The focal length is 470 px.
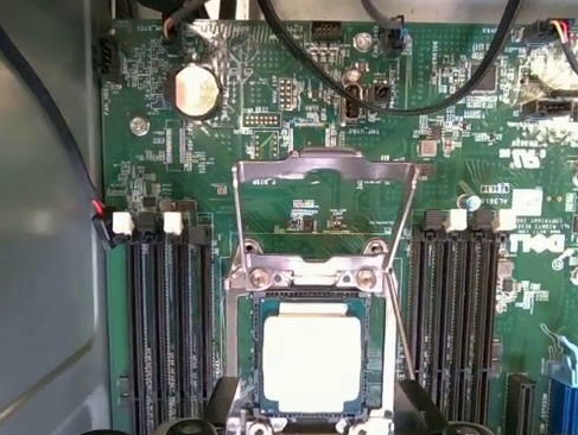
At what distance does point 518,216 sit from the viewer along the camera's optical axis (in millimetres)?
206

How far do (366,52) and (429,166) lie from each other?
2.16 inches

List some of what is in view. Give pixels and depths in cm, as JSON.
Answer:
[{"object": "round coin battery", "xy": [195, 88], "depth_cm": 19.5}]

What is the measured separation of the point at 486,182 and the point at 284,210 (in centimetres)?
8.9

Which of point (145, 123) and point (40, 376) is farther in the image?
point (145, 123)

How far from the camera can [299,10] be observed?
0.696 feet

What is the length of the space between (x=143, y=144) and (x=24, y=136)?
0.196 feet

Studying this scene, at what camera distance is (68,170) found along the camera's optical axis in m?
0.173

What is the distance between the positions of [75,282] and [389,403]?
0.472 feet

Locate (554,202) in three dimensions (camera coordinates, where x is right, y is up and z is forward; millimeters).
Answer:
(117, 6, 206)

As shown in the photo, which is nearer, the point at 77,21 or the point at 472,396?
the point at 77,21

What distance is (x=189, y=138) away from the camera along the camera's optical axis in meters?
0.201

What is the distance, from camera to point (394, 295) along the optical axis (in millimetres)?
197

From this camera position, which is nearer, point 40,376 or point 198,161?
point 40,376

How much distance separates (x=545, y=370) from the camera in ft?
0.688

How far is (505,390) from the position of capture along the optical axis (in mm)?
210

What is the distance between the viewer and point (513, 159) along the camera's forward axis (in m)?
0.204

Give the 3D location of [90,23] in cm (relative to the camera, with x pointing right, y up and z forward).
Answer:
(-8.0, 7.8, 19.1)
